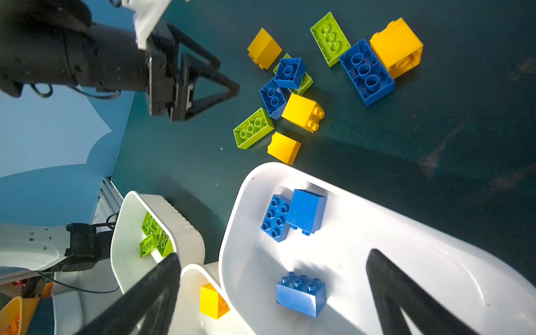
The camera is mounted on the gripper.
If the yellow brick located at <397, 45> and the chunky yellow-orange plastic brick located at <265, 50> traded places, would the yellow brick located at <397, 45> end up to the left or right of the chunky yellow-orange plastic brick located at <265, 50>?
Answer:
Left
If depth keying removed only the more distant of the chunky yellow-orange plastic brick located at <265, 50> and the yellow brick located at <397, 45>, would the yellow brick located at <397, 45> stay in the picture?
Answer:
Yes
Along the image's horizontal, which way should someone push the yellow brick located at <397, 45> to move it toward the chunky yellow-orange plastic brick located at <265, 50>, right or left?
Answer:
Left
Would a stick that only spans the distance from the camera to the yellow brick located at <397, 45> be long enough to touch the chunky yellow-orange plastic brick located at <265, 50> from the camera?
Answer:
No
